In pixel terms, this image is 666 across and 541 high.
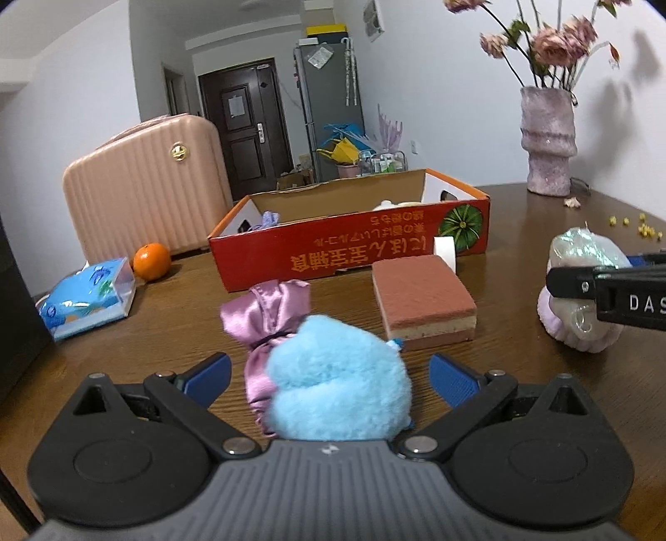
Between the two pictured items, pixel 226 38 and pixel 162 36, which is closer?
pixel 162 36

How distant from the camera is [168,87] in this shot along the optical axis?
2.749m

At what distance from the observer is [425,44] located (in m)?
1.204

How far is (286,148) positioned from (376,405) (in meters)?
4.771

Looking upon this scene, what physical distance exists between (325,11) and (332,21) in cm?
16.8

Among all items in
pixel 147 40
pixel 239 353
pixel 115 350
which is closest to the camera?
pixel 239 353

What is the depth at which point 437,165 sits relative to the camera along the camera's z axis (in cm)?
154.0

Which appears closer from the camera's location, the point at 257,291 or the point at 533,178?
the point at 257,291

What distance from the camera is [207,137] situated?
0.445m

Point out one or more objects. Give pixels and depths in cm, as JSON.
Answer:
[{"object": "brown wooden counter", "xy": [167, 333], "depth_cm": 29.8}, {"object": "crumpled mauve satin pouch", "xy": [267, 316], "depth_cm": 20.5}, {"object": "red cardboard pumpkin-print box", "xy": [346, 254], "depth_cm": 34.0}, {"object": "fluffy sky-blue plush ball", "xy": [339, 385], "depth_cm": 15.0}]

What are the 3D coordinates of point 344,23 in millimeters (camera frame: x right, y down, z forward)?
(134, -2564, 2343)

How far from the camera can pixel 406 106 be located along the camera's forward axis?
5.576 feet

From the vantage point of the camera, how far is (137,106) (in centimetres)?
195.5

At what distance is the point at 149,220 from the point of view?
0.452m

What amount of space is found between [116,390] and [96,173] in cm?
51.0

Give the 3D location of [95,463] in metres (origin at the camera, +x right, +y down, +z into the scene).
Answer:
(-0.048, 0.037, 0.041)

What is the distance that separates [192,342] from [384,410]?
0.691ft

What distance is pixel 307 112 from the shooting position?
2.673 m
